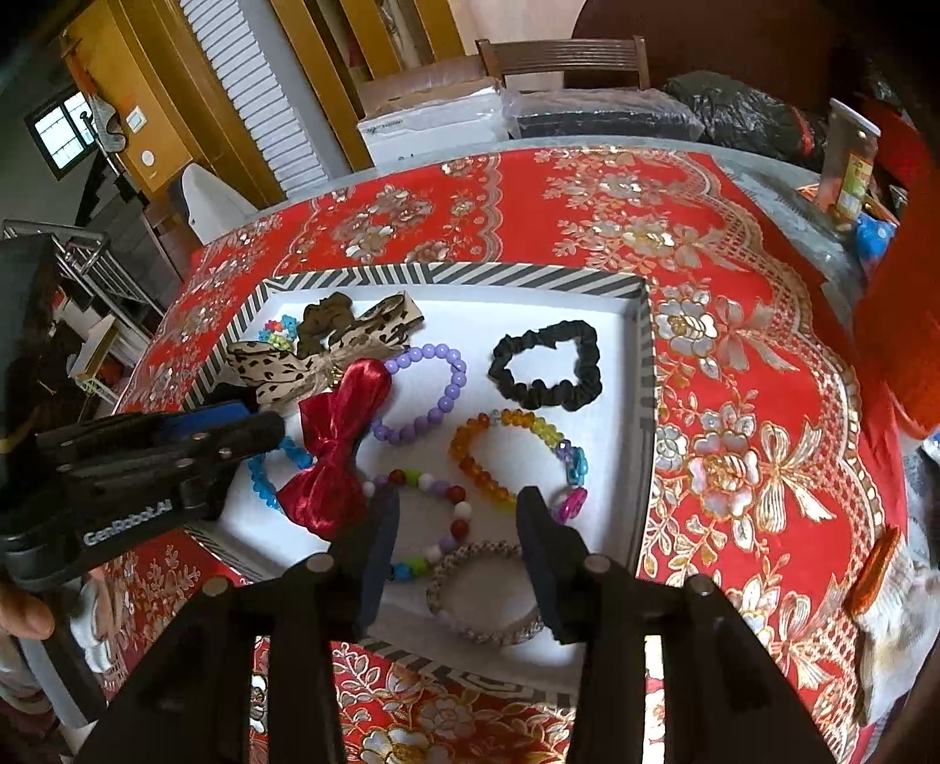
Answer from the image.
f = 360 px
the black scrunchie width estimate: 6.5 centimeters.
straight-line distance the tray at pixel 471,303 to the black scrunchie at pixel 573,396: 10.7 centimeters.
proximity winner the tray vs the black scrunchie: The black scrunchie.
